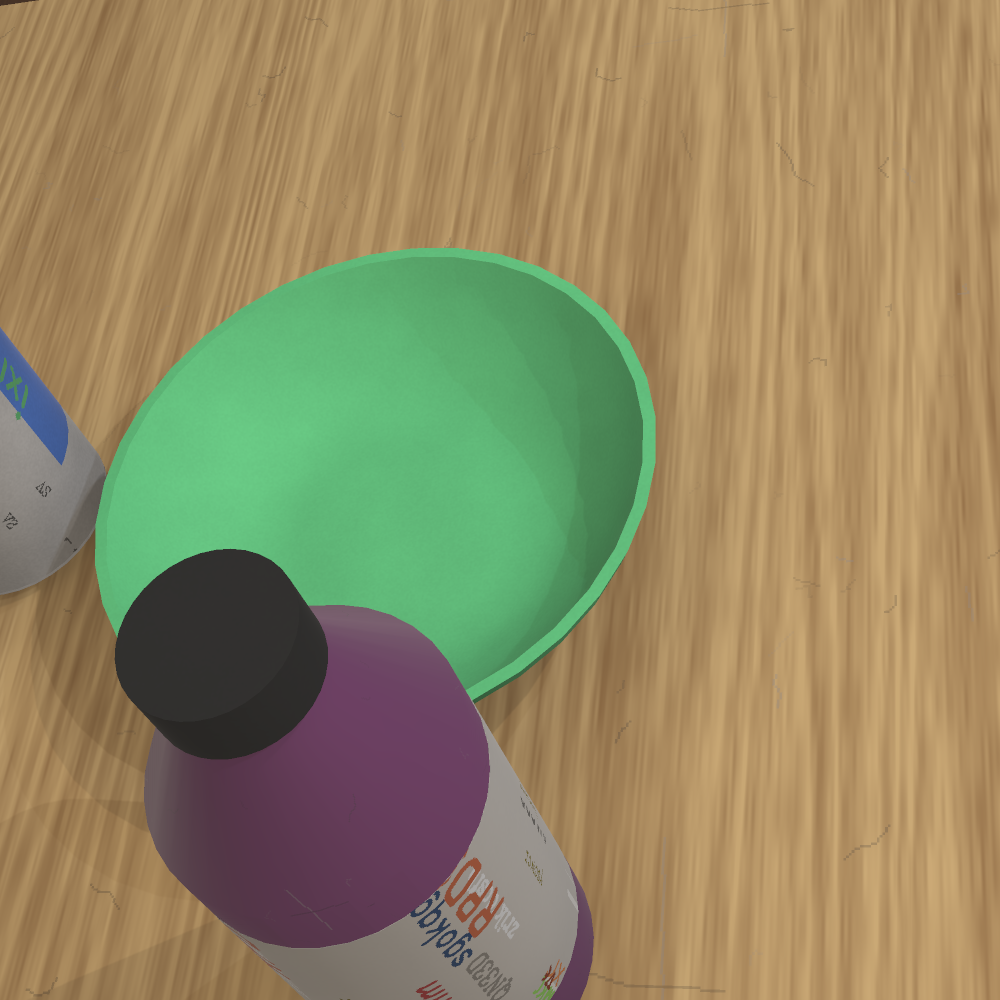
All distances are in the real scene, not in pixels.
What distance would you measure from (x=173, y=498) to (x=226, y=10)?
20.9 centimetres

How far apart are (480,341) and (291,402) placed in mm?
53

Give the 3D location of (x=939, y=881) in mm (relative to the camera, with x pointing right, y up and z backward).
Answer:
(89, -78, -363)

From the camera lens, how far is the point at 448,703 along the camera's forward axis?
298 millimetres

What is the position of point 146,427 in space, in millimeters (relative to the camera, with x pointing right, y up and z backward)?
(-89, 18, -449)

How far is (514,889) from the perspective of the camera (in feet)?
1.06

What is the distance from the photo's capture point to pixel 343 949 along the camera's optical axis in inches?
11.82

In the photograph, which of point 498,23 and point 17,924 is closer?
point 17,924

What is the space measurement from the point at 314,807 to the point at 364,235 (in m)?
0.26

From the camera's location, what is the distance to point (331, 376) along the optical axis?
46.7 cm

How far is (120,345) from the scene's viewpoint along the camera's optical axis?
511mm

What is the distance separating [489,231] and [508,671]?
0.16m

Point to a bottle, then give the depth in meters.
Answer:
(342, 796), 0.281 meters

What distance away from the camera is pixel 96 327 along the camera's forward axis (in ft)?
1.70

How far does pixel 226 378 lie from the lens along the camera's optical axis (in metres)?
0.46

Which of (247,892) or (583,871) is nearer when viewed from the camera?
(247,892)

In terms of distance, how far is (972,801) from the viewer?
0.37 meters

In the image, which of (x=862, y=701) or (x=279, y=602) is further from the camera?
(x=862, y=701)
